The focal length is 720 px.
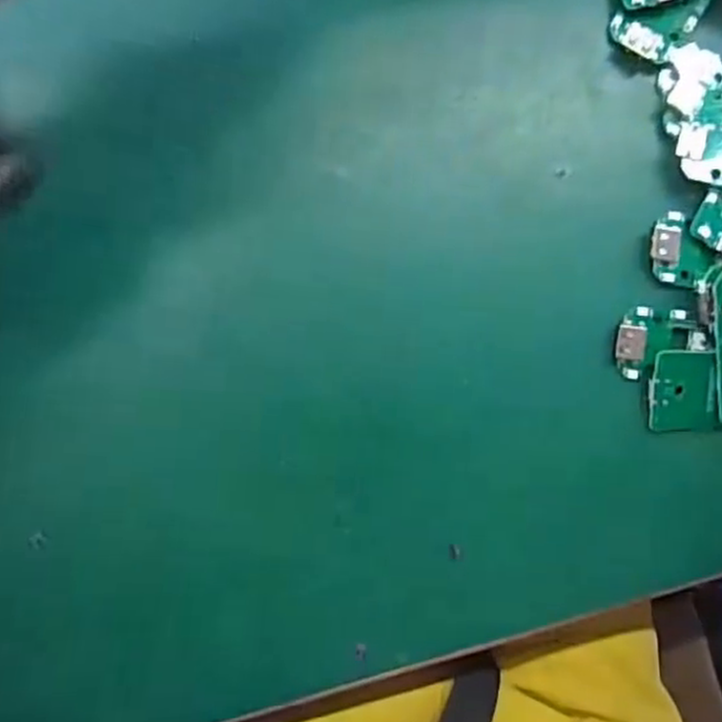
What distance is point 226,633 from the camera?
31.9 cm

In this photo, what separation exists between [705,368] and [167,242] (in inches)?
8.70

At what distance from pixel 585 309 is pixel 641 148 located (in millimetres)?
68

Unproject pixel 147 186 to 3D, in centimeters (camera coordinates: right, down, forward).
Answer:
(-8.2, -6.8, 29.3)

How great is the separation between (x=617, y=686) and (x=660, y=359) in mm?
210

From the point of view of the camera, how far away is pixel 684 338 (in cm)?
27.9

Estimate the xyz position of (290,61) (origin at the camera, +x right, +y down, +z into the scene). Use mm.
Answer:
(-26, -115, 283)

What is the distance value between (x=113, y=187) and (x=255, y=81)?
0.068 metres

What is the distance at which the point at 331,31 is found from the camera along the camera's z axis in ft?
0.935

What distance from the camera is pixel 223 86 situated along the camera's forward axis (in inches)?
11.16

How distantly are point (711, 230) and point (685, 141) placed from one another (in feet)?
0.121

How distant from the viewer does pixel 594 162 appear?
0.281m

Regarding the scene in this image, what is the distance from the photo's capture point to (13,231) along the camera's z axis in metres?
0.277

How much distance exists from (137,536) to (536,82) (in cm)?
25.0

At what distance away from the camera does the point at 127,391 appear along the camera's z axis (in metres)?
0.312

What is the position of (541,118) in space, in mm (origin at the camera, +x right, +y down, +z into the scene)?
(73, -97, 286)

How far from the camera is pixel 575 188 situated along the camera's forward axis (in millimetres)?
282

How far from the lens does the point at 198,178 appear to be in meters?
0.297
